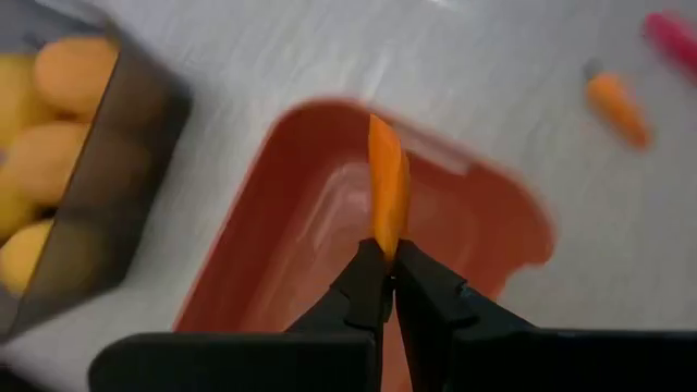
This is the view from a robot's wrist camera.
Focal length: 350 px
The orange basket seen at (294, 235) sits 10 in from the camera.
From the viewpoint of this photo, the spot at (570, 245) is 9 in away.
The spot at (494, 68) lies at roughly 10 in from the camera.
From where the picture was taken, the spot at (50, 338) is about 11 in away.
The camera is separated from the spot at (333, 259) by 10 in.
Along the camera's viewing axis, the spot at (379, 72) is 10 in out.
